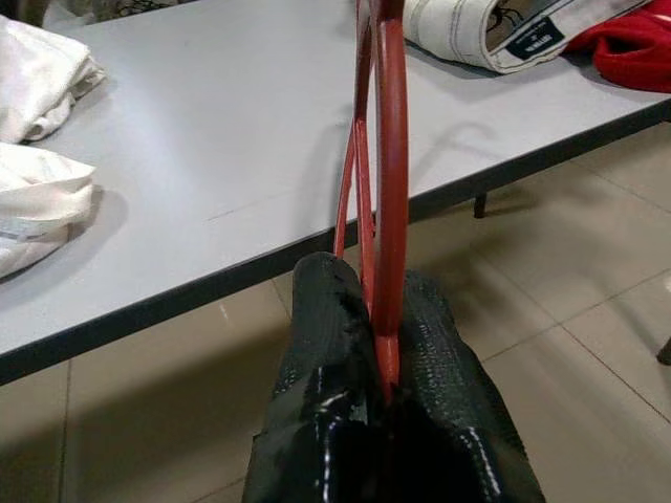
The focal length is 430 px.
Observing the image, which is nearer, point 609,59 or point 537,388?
point 609,59

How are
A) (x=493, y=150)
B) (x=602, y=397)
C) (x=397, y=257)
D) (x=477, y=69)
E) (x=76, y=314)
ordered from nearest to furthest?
1. (x=397, y=257)
2. (x=76, y=314)
3. (x=493, y=150)
4. (x=477, y=69)
5. (x=602, y=397)

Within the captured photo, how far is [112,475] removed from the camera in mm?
822

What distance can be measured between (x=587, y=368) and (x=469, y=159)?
0.826 meters

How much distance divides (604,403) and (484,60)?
2.600 feet

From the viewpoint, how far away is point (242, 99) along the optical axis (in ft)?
1.109

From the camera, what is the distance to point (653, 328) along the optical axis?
90.0 cm

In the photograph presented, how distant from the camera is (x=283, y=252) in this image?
0.197 m

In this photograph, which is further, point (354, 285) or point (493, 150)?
point (493, 150)

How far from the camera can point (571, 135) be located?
9.26 inches

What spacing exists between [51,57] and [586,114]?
40.3 cm

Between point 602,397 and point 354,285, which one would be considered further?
point 602,397

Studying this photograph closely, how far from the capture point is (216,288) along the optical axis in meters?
0.192

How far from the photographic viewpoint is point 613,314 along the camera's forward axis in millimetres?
936

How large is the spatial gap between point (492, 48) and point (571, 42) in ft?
0.184

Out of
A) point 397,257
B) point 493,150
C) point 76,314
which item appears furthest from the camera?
point 493,150

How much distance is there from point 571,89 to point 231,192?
0.754ft

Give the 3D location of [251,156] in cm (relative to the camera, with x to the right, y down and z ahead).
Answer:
(-5.2, -5.7, 26.4)

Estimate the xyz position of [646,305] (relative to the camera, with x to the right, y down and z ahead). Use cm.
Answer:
(70.1, 12.7, 94.2)

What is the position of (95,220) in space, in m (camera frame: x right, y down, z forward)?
(-0.130, -0.015, 0.231)

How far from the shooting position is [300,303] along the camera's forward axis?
0.072 metres

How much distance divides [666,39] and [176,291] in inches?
12.42

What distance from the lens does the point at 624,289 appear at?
97.9 cm
